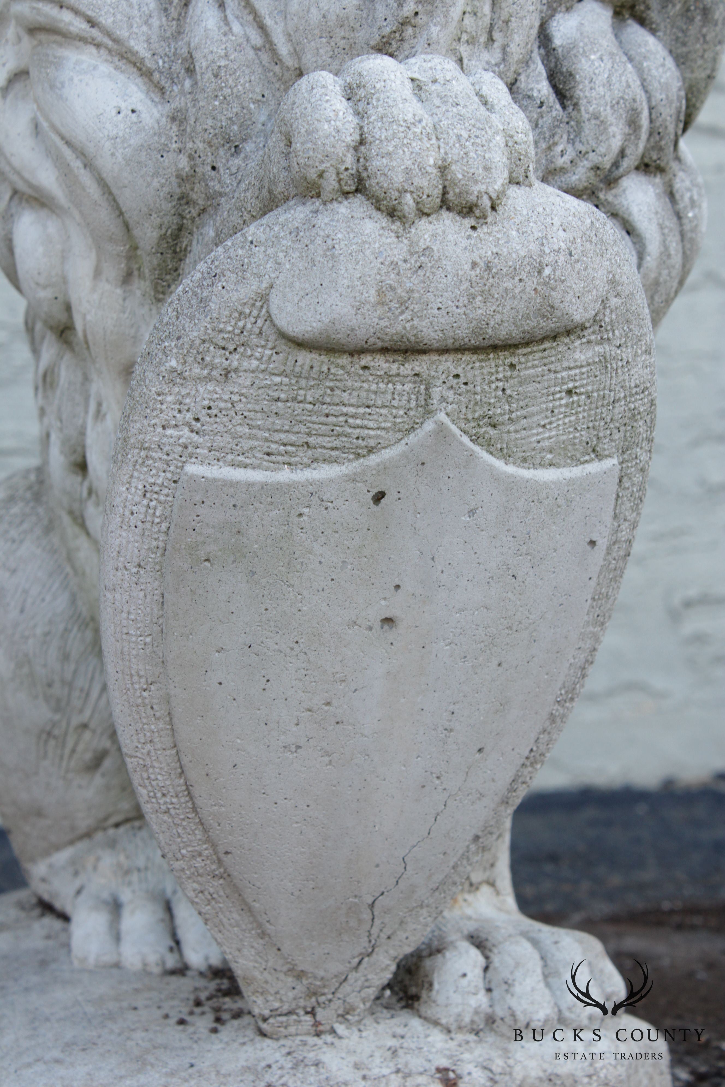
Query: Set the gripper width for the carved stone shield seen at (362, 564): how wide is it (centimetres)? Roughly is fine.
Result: Approximately 25 centimetres.
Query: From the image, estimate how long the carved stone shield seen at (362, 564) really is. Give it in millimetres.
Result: Best guess, 410 millimetres.
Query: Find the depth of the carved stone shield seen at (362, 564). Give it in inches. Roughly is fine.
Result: About 32 inches from the camera.
